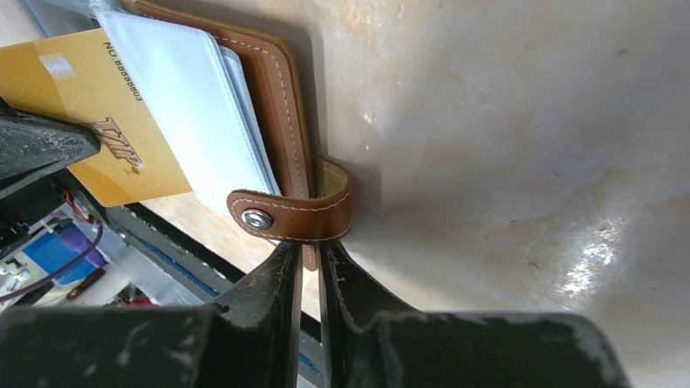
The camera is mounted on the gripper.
Prompt: If the little brown strap near (309, 220) is struck on the side facing away from the tan-yellow credit card near (58, 76), which way does it get knocked from the camera's view, left or right?
Response: left

Prompt: Coming at the little brown strap near (309, 220) from the side opposite the tan-yellow credit card near (58, 76): is that the left or right in the camera image?
Response: right

